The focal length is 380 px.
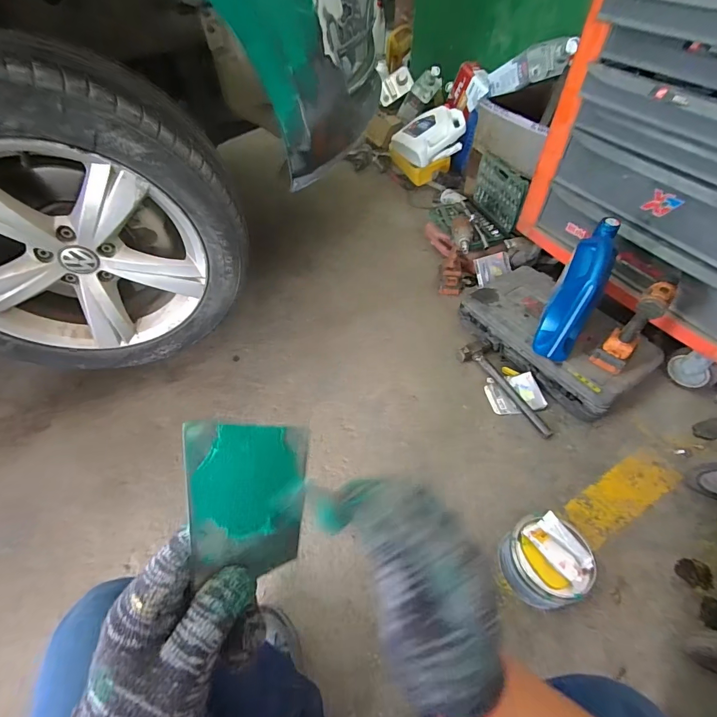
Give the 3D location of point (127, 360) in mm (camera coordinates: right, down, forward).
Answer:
(-549, 4, 905)

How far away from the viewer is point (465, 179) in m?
1.56

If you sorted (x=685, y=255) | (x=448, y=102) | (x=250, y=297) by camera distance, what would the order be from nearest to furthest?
1. (x=685, y=255)
2. (x=250, y=297)
3. (x=448, y=102)

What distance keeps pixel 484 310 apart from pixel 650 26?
67.5 cm

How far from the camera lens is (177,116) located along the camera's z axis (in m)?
0.65

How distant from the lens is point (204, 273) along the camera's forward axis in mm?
810

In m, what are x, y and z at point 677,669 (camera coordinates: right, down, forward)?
(0.564, 0.549, 0.673)

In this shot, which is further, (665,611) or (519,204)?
(519,204)

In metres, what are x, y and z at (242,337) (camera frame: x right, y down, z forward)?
(-0.357, -0.065, 1.176)

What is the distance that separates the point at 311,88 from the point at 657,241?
901 millimetres

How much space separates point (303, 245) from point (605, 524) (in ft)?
4.23

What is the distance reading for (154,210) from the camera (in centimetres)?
72.8

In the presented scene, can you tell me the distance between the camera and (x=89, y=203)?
636 mm

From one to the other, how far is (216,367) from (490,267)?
0.97 metres

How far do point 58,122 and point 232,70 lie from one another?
437 millimetres

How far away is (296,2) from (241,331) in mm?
802

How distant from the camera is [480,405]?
3.461 feet

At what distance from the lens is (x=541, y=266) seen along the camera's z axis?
1.41m

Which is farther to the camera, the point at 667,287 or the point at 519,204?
the point at 519,204

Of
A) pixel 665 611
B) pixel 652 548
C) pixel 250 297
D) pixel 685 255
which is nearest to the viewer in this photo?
pixel 665 611

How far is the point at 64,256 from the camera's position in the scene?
69.7 centimetres

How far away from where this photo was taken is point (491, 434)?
1009 mm
